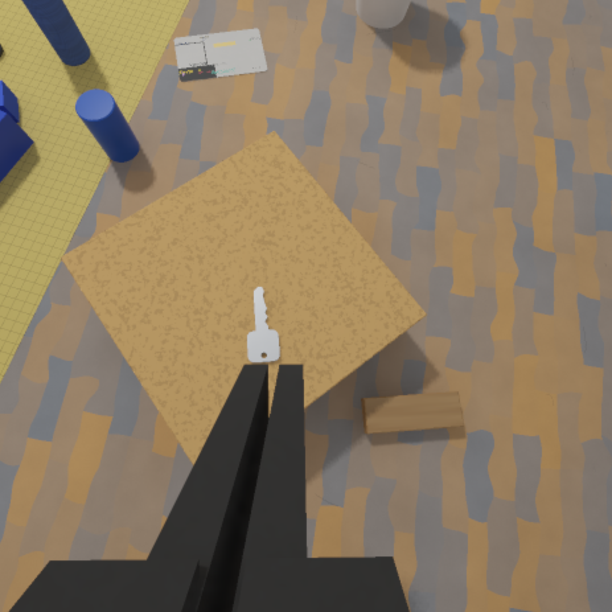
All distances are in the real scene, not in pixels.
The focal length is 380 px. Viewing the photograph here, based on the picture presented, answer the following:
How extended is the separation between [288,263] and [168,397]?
0.120 metres

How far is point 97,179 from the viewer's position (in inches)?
13.44

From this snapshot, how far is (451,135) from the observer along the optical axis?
368 mm

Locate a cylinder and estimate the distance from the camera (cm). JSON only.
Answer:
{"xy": [107, 124], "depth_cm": 30.5}

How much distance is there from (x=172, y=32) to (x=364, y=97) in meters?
0.204

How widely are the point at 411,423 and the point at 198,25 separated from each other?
433 millimetres

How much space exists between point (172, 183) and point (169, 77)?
117mm

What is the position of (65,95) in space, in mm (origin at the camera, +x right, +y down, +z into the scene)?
(-227, -198, 364)

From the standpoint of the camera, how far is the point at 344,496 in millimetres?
278

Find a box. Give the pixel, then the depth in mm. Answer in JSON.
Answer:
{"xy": [212, 274], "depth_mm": 266}

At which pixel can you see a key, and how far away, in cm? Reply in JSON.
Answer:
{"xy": [262, 333], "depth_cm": 25.3}

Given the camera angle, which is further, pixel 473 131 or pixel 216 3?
pixel 216 3

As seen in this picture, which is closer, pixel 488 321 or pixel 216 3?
pixel 488 321

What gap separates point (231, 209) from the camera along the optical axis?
0.918 feet

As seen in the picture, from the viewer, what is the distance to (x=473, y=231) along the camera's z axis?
1.120 ft

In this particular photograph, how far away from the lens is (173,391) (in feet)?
0.798

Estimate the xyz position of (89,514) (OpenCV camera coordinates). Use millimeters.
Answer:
(-156, 151, 269)

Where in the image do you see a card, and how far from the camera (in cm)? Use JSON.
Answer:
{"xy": [220, 54], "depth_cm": 38.3}

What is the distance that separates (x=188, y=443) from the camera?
0.235 m

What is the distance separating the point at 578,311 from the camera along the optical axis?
32.5cm

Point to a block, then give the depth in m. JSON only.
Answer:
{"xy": [411, 413], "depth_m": 0.284}
